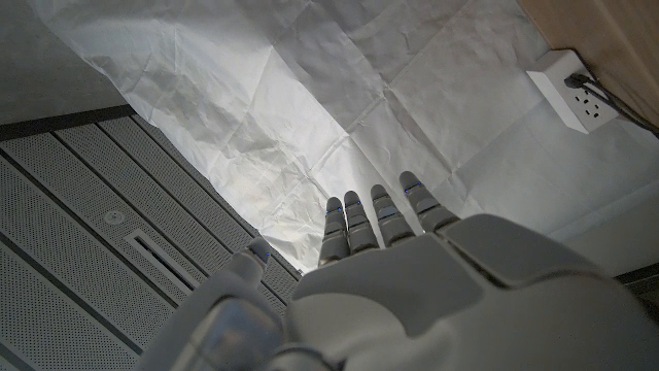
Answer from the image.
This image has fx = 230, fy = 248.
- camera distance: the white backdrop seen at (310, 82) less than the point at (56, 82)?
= yes
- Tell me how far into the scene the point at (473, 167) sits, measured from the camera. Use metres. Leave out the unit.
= 0.516
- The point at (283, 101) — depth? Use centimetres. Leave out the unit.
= 56.3
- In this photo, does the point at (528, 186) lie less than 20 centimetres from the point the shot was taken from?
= no
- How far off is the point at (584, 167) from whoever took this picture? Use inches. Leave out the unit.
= 18.3
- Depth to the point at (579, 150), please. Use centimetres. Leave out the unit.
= 46.2
